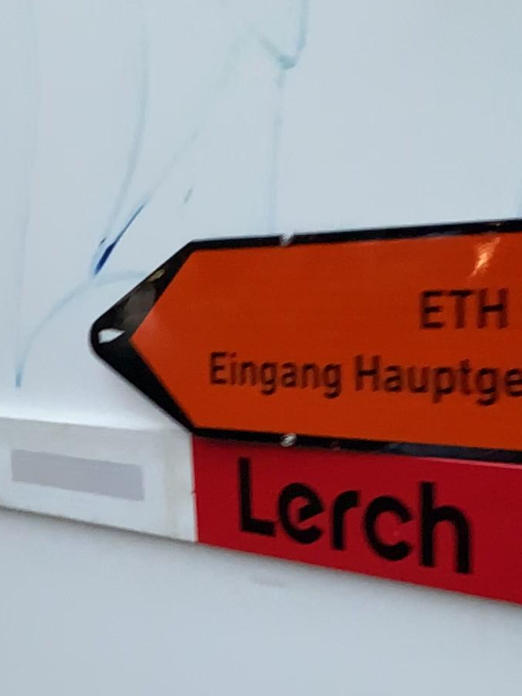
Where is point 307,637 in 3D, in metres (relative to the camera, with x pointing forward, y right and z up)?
(1.47, 0.06, -0.36)

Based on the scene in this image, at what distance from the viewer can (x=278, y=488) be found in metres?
1.47

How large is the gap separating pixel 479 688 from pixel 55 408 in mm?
775

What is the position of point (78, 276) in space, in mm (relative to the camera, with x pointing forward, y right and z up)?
(1726, -259, 100)

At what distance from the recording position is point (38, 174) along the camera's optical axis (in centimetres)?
176

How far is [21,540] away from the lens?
6.15 ft

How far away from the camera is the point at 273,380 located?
4.75ft

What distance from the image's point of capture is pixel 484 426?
1.27m

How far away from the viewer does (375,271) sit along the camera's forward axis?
1.35m

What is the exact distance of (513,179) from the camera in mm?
1243

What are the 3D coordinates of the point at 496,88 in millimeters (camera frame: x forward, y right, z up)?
(1260, 235, 259)

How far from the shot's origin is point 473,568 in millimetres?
1299

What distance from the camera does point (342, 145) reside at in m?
1.38
